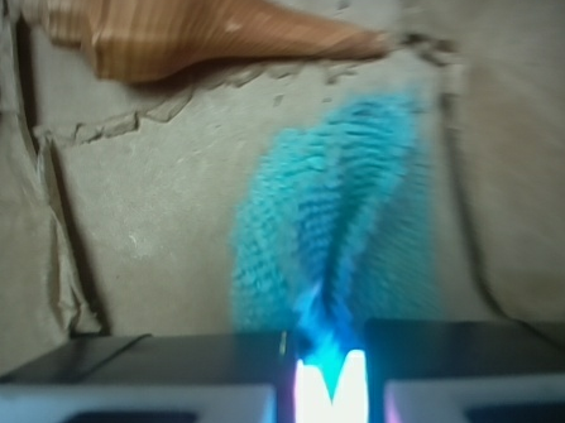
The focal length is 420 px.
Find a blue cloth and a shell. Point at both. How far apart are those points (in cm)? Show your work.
Blue cloth: pixel (331, 238), depth ~ 9.4 cm
Shell: pixel (154, 10), depth ~ 8.2 cm
Difference in the image plane ~ 5.9 cm
Depth difference = 9.4 - 8.2 = 1.2 cm
Total distance = sqrt(difference in the image plane**2 + depth difference**2) = sqrt(5.9**2 + 1.2**2) = 6.0 cm
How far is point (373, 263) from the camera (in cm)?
9.5
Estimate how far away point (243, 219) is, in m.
0.106
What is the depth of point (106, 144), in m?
0.107
